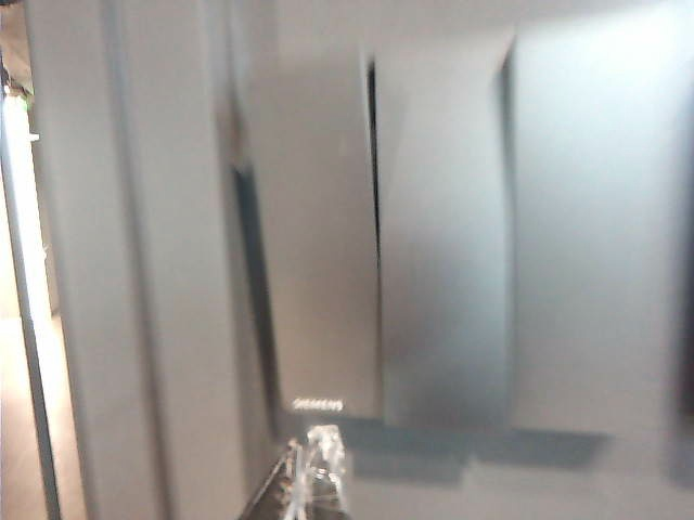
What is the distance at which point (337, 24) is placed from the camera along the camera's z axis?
5.30 inches
